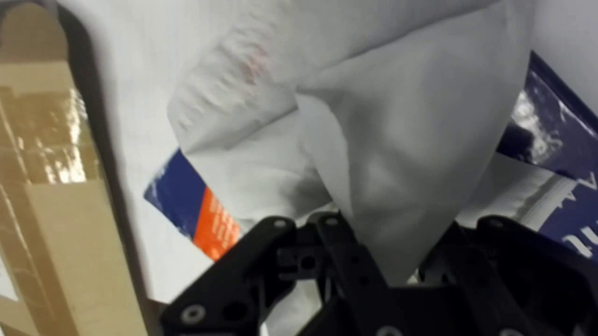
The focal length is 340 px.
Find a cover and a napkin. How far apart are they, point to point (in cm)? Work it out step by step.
Cover: pixel (172, 189), depth ≈ 18.9 cm
Napkin: pixel (410, 116), depth ≈ 13.3 cm
Offset in the image plane ≈ 11.8 cm
Depth offset = 18.9 − 13.3 = 5.6 cm
Distance = √(offset in the image plane² + depth offset²) = √(11.8² + 5.6²) = 13.1 cm
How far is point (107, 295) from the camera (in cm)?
20.9
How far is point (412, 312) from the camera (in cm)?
8.5
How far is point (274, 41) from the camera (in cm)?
14.9
